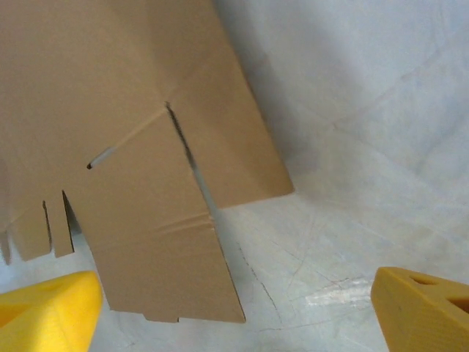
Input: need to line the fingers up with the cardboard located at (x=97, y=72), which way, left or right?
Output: Left
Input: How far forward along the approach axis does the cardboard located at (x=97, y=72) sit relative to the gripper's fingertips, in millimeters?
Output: 95 mm
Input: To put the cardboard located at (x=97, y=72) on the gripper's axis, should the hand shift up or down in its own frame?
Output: Up
